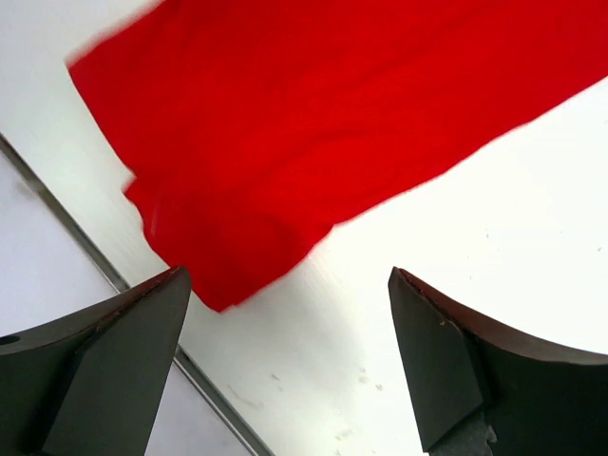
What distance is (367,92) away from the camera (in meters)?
0.26

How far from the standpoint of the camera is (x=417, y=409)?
11.4 centimetres

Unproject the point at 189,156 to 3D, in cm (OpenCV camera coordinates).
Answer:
(-8.3, -5.6, 26.7)

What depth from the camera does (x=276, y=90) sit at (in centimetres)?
26.1

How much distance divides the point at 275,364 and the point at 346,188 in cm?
15.0

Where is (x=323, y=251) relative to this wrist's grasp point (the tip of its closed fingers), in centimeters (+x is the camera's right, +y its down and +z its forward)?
(2.1, -0.3, 13.4)

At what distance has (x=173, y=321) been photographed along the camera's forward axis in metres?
0.13

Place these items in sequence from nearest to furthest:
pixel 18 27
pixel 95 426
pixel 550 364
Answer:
pixel 550 364, pixel 95 426, pixel 18 27

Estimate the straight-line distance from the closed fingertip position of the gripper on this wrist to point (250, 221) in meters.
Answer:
0.13

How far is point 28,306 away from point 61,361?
272 mm

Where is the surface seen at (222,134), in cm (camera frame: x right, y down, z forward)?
(-5.8, -7.1, 26.6)

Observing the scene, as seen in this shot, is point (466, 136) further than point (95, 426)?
Yes

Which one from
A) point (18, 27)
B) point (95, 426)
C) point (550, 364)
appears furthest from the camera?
point (18, 27)

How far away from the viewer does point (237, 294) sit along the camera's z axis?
27.9 centimetres

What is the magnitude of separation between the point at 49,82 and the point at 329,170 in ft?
0.68

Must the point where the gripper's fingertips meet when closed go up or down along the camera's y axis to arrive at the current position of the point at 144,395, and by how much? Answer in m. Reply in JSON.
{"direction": "down", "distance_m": 0.031}

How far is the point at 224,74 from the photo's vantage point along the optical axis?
0.853ft

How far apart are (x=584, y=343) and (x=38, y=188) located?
1.455 feet

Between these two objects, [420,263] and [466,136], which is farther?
[420,263]

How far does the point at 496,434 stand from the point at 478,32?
0.877ft

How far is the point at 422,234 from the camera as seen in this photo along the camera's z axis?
28.3cm

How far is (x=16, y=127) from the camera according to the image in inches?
10.45

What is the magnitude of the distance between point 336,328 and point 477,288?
11.5cm

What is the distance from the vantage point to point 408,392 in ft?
1.00

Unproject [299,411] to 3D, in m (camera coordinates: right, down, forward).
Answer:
(-0.004, 0.147, 0.306)

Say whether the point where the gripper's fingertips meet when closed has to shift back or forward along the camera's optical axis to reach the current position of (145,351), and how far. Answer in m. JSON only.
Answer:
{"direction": "back", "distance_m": 0.042}

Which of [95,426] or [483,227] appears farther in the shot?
[483,227]
